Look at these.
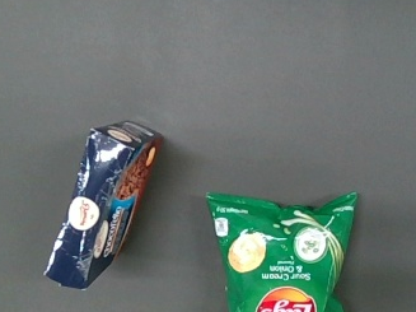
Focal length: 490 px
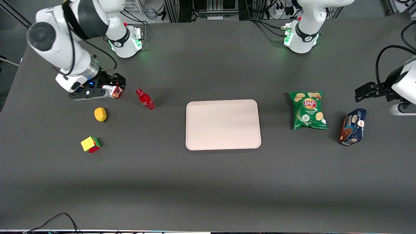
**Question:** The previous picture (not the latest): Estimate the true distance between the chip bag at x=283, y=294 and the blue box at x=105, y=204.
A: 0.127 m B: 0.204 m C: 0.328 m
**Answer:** B: 0.204 m

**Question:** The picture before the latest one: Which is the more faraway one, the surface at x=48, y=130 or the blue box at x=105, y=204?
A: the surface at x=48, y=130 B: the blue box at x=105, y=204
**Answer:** A: the surface at x=48, y=130

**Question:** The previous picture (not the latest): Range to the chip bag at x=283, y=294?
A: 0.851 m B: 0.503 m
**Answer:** B: 0.503 m

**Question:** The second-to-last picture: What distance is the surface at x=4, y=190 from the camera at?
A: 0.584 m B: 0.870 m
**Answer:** A: 0.584 m

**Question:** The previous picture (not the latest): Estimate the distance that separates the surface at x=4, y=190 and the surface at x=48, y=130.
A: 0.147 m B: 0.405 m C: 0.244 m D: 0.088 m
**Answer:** D: 0.088 m

